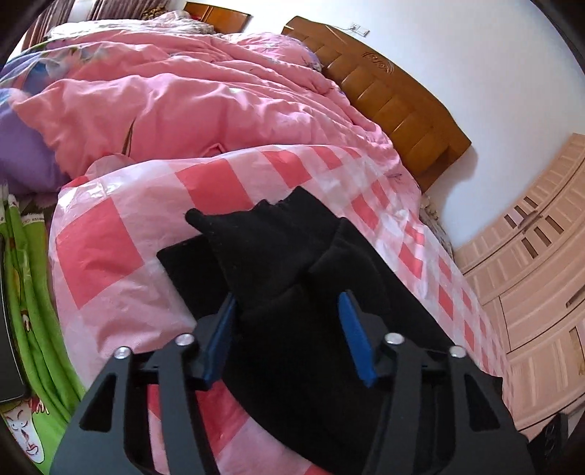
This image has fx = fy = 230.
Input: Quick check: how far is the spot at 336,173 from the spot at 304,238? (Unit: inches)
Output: 7.7 inches
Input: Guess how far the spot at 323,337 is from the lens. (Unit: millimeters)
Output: 145 millimeters
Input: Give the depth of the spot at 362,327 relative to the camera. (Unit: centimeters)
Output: 8.5 centimeters
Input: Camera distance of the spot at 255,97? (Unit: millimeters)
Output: 418 millimeters
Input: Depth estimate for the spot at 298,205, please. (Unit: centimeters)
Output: 22.9 centimeters
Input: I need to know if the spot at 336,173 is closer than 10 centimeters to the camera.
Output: no
